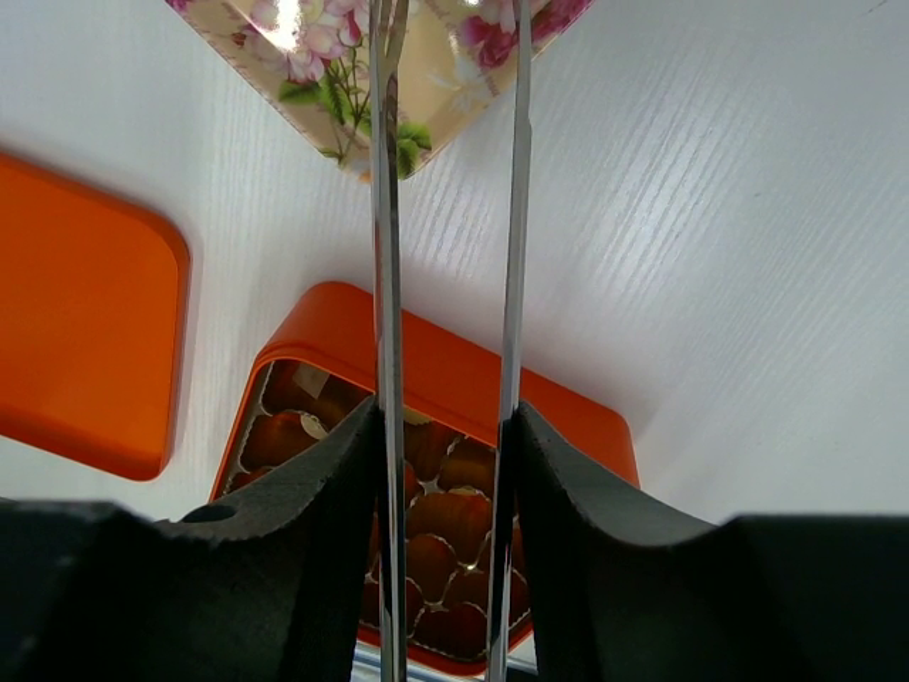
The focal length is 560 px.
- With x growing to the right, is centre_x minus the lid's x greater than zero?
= yes
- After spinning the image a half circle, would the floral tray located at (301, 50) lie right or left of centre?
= right
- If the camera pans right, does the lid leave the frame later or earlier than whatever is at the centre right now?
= earlier
